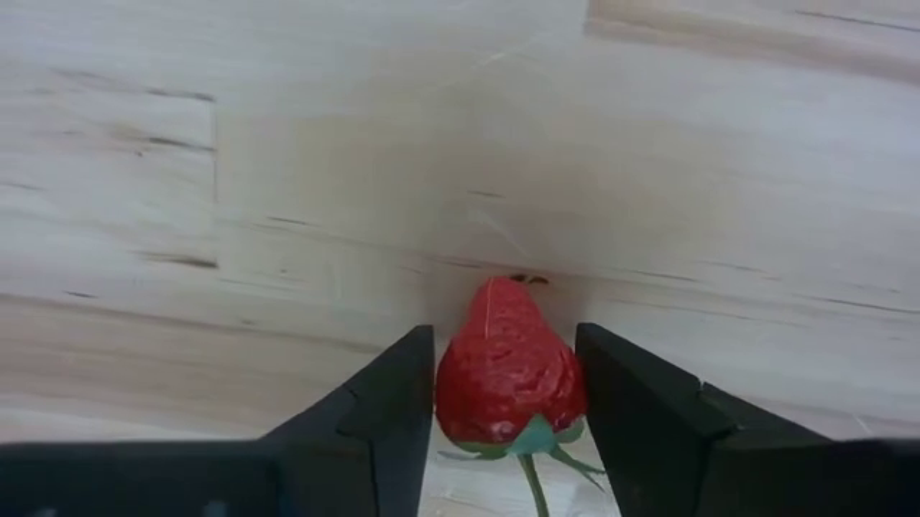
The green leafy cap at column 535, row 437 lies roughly 0.025 m from the fingertips.
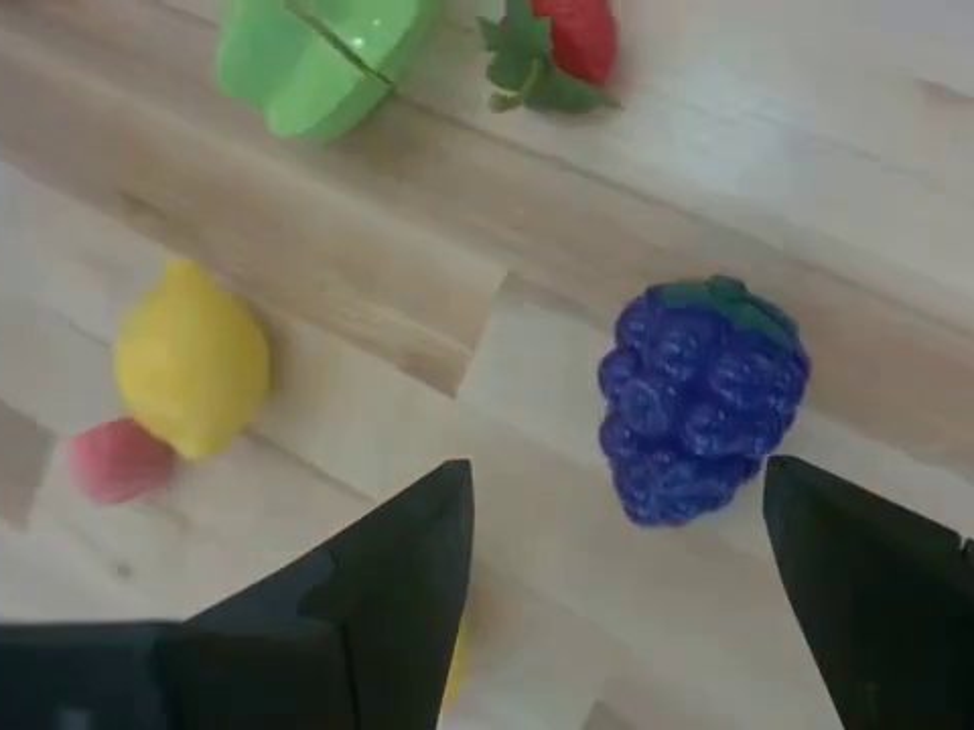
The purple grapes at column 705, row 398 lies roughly 0.042 m from the fingertips.
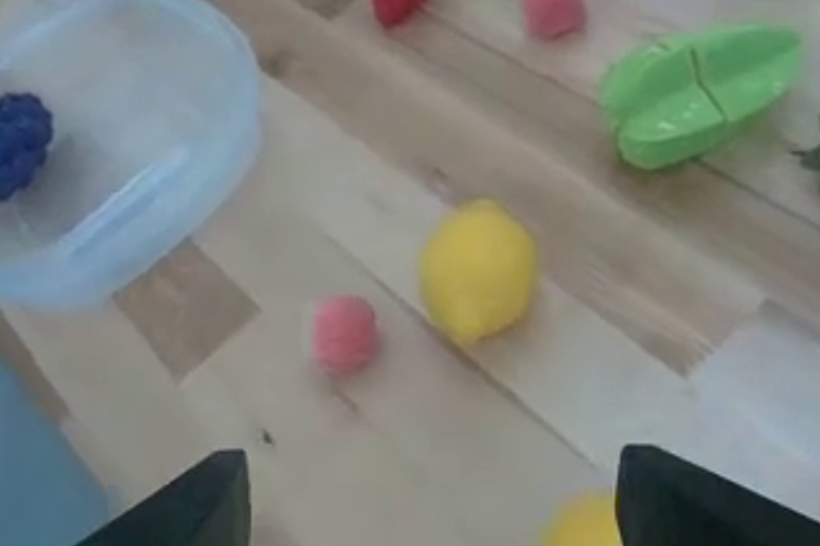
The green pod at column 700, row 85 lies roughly 0.252 m from the fingertips.
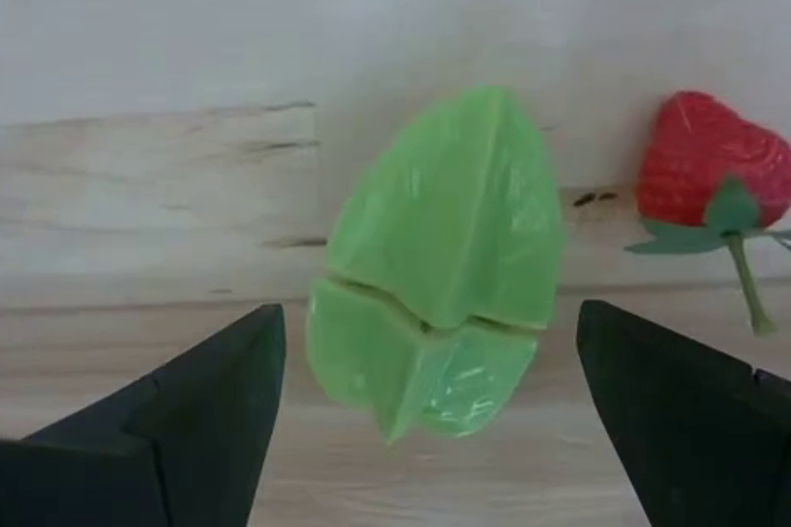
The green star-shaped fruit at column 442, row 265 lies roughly 0.014 m from the fingertips.
